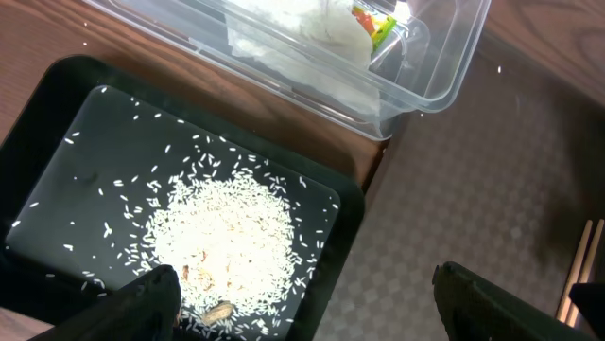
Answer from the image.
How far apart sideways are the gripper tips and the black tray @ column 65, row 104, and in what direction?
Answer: That's 199 mm to the left.
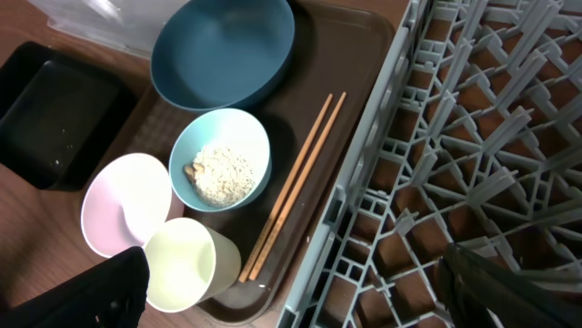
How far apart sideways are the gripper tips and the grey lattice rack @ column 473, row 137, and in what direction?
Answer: That's 187 mm to the right.
